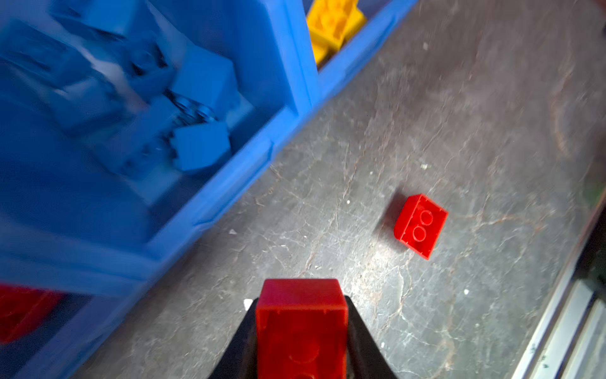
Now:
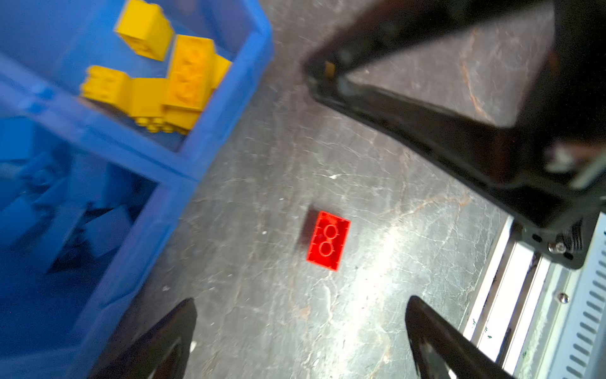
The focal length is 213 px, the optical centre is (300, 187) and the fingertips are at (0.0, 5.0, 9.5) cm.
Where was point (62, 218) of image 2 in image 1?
[151, 114]
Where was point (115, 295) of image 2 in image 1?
[204, 217]
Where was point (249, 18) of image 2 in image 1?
out of view
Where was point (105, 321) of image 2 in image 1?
[187, 243]
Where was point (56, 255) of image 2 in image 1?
[129, 156]
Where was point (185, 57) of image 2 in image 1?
out of view
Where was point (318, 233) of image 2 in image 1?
[414, 215]
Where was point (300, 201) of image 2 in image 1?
[389, 180]
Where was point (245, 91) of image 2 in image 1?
[371, 50]
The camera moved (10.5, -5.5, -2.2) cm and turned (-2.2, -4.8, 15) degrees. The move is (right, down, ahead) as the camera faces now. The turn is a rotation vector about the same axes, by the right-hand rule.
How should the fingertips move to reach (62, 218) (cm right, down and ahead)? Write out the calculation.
Same point in image 1: (151, 114)
Lens distortion: small
Corrected for the turn = (151, 114) rotated by (2.2, 4.8, -15) degrees = (161, 146)
Shift in x = 161 - 62 = 99 px
Pixels from centre = 161 - 300 = -139 px
Depth = (focal length * move right - pixels from centre * move ahead) / shift = (213 * 10.5 - (-139) * (-2.2)) / 99 = (2236.5 - 305.8) / 99 = 1930.7 / 99 = 19.5 cm
Right of the camera ~ -22.0 cm
Down from the camera ~ 2.7 cm
From the fingertips = (right, down, depth) - fingertips = (-22.0, 2.7, 19.5) - (0.0, 5.0, 9.5) = (-22.0, -2.3, 10.0) cm
Between the fingers? no
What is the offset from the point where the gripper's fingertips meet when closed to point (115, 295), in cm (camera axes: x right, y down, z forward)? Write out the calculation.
Same point in image 1: (204, 217)
Lens distortion: small
Corrected for the turn = (204, 217) rotated by (2.2, 4.8, -15) degrees = (235, 229)
Shift in x = 235 - 115 = 120 px
Pixels from centre = 235 - 300 = -65 px
Depth = (focal length * move right - pixels from centre * move ahead) / shift = (213 * 10.5 - (-65) * (-2.2)) / 120 = (2236.5 - 143) / 120 = 2093.5 / 120 = 17.4 cm
Right of the camera ~ -15.2 cm
Down from the camera ~ 8.3 cm
From the fingertips = (right, down, depth) - fingertips = (-15.2, 8.3, 17.4) - (0.0, 5.0, 9.5) = (-15.2, 3.3, 7.9) cm
Between the fingers? no
